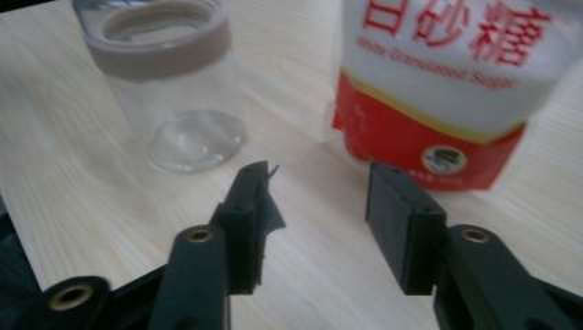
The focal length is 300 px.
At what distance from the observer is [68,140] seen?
24.3 centimetres

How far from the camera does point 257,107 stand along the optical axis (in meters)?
0.27

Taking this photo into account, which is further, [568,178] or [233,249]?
[568,178]

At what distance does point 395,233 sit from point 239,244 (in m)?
0.04

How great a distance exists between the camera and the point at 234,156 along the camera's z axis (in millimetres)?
226

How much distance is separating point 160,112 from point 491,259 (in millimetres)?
176

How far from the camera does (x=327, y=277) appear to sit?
161 millimetres

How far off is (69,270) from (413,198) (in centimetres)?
18.8

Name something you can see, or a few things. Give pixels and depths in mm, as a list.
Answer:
- pouch (453, 88): 136 mm
- jar (164, 83): 160 mm

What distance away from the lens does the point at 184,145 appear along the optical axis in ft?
0.65

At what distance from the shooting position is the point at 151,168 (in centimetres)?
21.9

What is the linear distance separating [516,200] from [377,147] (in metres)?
0.10

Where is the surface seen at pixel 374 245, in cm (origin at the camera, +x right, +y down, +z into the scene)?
(4.9, 4.7, 17.3)

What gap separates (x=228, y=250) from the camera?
73mm

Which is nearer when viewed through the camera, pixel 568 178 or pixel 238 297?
pixel 238 297

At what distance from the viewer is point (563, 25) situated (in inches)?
4.34

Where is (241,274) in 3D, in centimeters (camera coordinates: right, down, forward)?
(-1.2, 2.7, 7.3)

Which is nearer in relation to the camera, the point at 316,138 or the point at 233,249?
the point at 233,249
